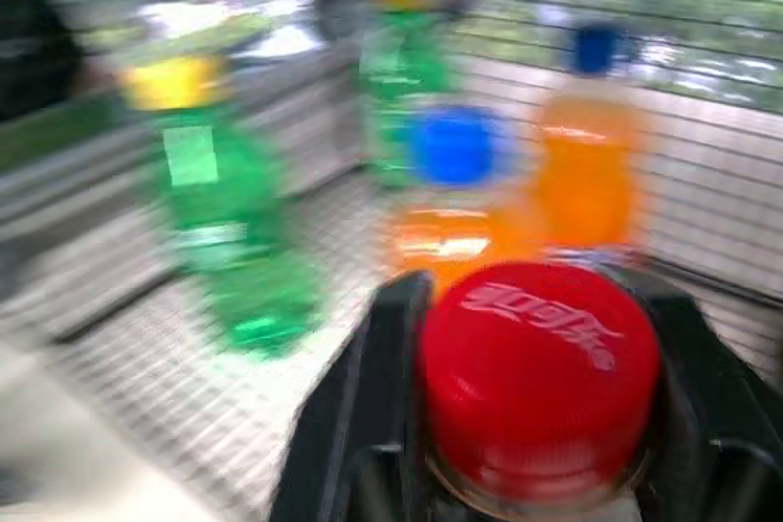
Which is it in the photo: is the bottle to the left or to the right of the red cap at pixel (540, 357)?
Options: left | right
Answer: left
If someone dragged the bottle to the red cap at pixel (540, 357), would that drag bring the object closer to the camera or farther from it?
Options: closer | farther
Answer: closer
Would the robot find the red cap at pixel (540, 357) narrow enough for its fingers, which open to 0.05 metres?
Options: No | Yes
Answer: Yes
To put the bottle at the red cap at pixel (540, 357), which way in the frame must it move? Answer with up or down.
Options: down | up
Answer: down
